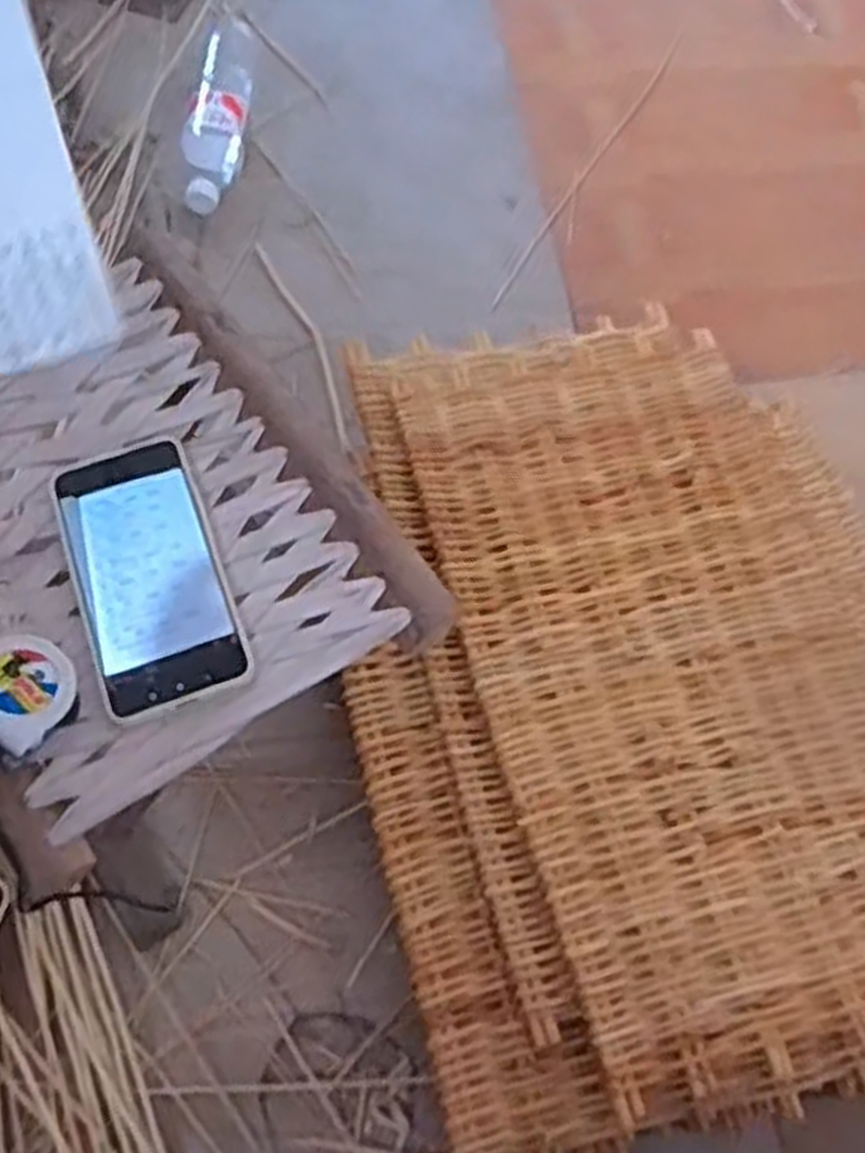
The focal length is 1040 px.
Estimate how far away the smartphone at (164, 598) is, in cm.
57.5
